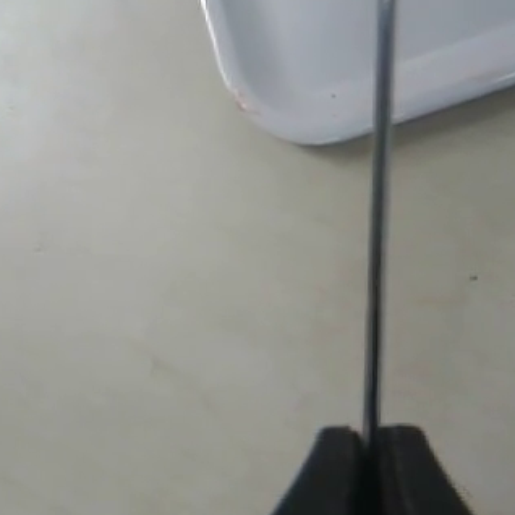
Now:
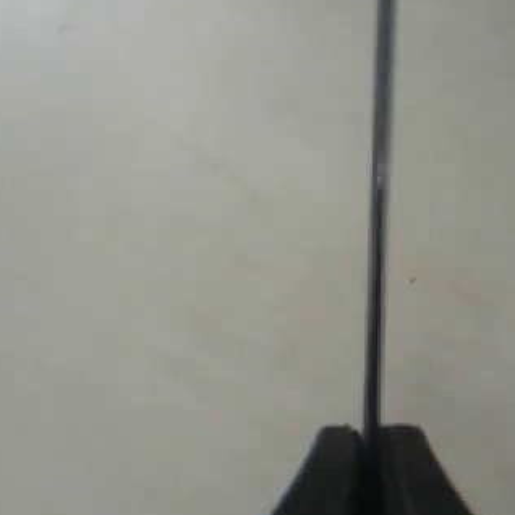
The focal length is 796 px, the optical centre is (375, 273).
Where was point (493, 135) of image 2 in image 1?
[410, 349]
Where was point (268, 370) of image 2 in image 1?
out of view
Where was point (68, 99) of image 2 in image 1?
[42, 308]
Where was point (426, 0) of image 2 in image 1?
[353, 235]
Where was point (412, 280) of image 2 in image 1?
hidden
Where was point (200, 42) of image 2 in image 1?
[160, 263]
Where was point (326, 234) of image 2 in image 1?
[268, 431]
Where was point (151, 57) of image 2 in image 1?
[117, 274]
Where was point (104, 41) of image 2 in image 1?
[76, 259]
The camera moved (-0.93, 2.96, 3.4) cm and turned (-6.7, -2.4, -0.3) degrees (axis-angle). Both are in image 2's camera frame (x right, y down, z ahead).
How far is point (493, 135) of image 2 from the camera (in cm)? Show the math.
Same point in image 1: (410, 349)
Lens distortion: small
With the camera's turn undone = (410, 349) rotated by (6.7, 2.4, 0.3) degrees = (443, 256)
Shift in y = 256 - 135 = 121 px
Pixels from centre = 256 - 273 = -17 px
Depth = (focal length * move down - pixels from centre * move ahead) / shift = (796 * 2.96 - (-17) * 3.4) / 121 = (2356.16 - (-57.8)) / 121 = 2413.96 / 121 = 20.0 cm
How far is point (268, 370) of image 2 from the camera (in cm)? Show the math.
Same point in image 1: out of view, so can't triangulate
Depth ≈ 21.5 cm
